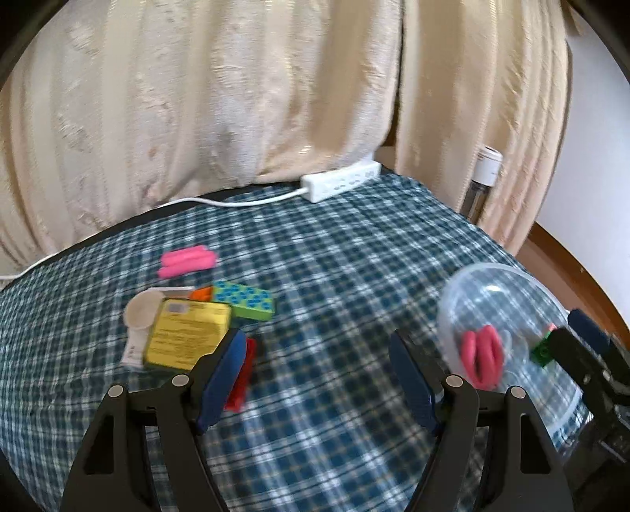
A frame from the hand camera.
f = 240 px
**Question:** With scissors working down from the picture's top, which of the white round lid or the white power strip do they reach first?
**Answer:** the white power strip

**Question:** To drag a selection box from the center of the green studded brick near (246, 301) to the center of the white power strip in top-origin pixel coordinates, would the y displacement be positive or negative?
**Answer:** negative

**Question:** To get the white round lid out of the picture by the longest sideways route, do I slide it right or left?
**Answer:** right

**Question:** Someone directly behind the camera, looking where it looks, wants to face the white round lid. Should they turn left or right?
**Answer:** left

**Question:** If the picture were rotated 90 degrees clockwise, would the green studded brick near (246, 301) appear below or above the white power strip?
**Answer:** above

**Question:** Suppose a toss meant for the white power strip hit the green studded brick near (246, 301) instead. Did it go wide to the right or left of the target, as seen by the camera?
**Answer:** left

